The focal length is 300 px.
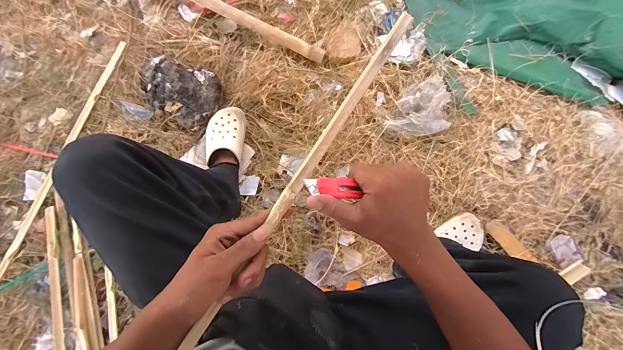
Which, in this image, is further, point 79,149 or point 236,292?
point 79,149

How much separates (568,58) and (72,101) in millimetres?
1495

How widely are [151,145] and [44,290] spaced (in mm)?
470

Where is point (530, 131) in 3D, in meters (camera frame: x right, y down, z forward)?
(0.600, -0.119, 0.821)

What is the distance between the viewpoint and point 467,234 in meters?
0.749

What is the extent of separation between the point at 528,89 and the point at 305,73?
0.643 metres

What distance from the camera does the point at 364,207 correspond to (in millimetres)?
309

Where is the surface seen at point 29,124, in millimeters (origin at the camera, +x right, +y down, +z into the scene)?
(-819, -146, 869)

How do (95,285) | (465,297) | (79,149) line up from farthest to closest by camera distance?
(95,285) → (79,149) → (465,297)

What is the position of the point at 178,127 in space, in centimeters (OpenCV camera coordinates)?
(-38.2, -13.7, 86.0)

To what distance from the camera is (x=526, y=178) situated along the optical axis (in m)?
0.801

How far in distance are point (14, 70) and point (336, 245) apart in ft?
3.532

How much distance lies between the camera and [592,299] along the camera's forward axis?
0.775 metres

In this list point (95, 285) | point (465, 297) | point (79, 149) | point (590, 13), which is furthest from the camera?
point (590, 13)

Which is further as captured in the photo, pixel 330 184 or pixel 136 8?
pixel 136 8

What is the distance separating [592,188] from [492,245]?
31.9cm

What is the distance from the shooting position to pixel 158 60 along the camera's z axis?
0.839 m

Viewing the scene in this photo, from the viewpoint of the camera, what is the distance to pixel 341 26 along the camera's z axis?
2.994 feet

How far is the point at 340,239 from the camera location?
2.667 feet

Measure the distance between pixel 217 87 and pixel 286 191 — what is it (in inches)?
24.70

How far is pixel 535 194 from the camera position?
0.797 m

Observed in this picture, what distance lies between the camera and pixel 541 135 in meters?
0.819

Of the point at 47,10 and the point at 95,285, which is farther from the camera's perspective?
the point at 47,10
